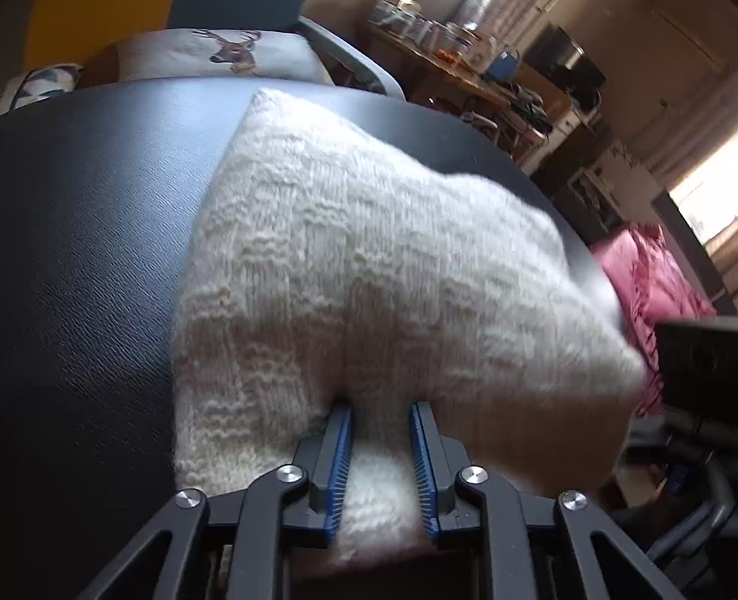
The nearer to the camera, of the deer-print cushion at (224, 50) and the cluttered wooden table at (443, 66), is the deer-print cushion.
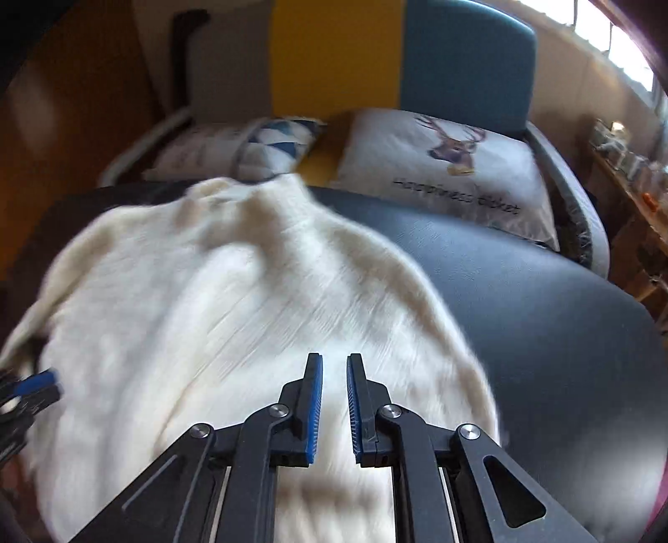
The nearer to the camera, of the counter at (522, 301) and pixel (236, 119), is the counter at (522, 301).
